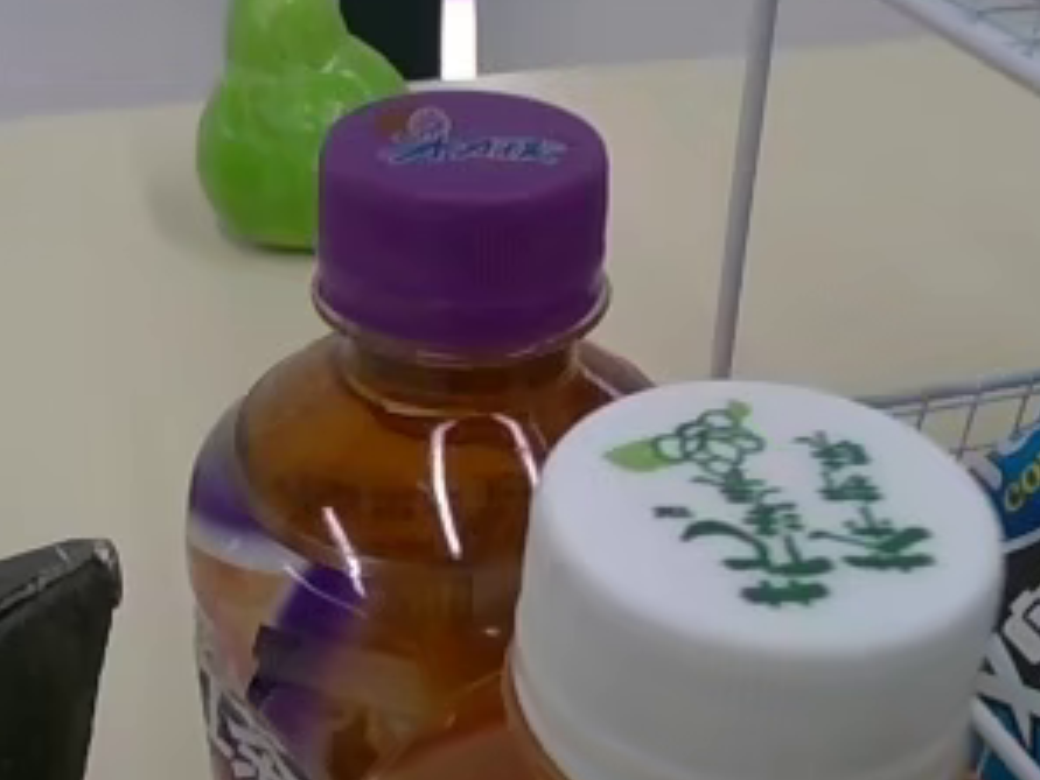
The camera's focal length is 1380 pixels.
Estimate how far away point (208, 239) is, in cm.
45.7
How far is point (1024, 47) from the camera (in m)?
0.174
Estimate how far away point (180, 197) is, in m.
0.486
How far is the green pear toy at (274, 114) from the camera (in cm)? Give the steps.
Actual size ≈ 7.8 cm
Opposite edges: (218, 215), (338, 2)
Size in pixels = √((338 - 218)² + (215 - 2)²) = 244 px
Depth = focal length × actual size / size in pixels = 1380 × 7.8 / 244 = 44.1 cm
